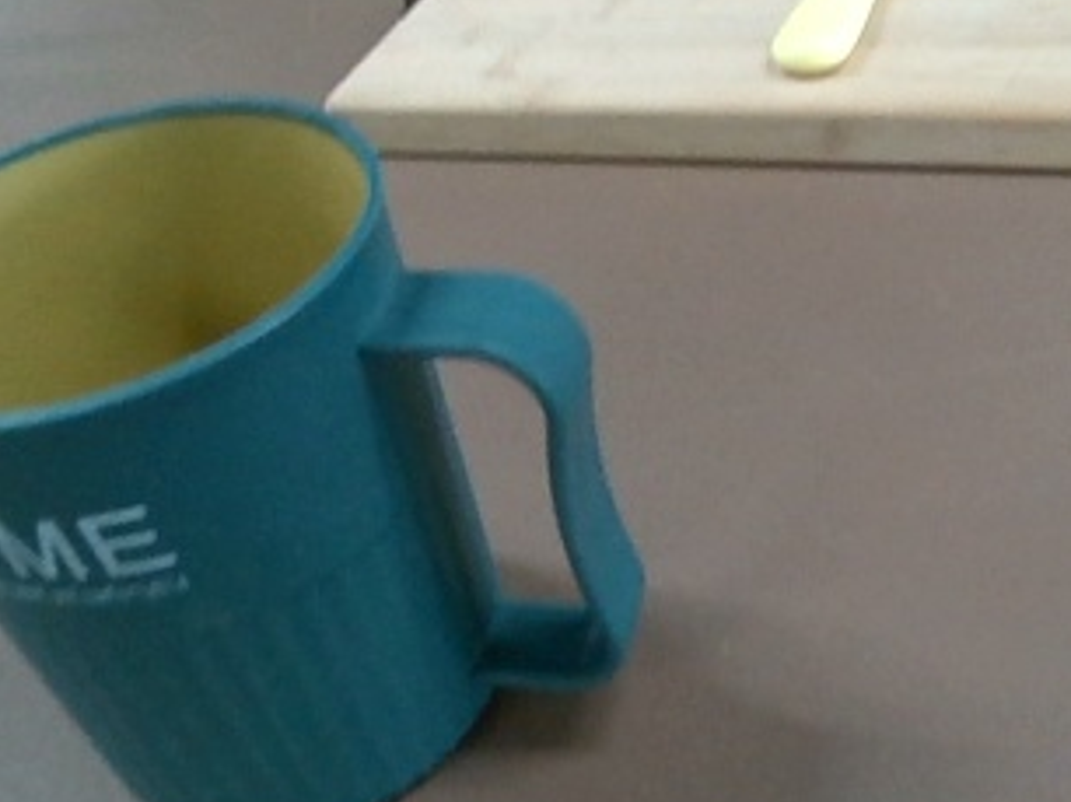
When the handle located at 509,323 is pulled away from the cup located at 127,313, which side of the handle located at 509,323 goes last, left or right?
left
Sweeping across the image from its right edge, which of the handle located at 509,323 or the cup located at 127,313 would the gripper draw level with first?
the handle
